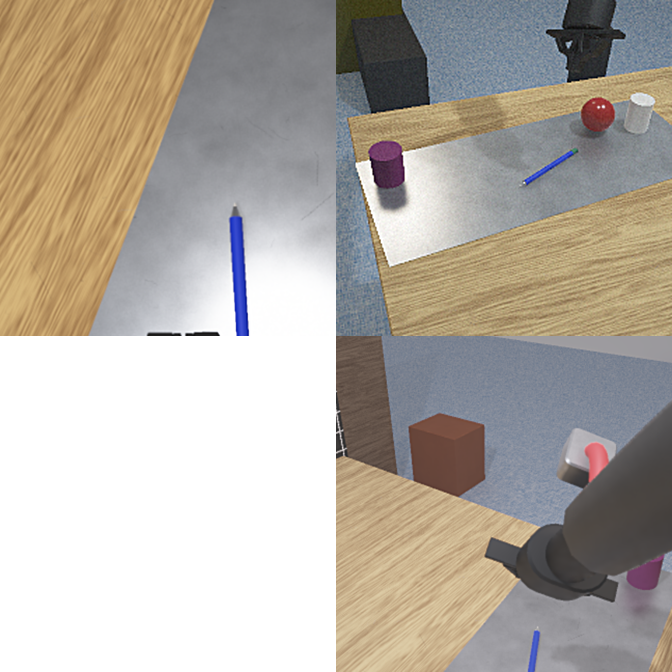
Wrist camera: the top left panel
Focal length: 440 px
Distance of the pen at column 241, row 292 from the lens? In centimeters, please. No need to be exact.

26cm

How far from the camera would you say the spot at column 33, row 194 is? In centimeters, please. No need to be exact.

34cm

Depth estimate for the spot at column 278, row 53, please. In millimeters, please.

323mm

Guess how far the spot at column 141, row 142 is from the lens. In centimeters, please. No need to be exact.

33cm

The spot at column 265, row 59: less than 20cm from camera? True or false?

False

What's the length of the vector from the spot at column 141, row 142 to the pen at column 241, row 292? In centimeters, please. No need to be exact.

13cm

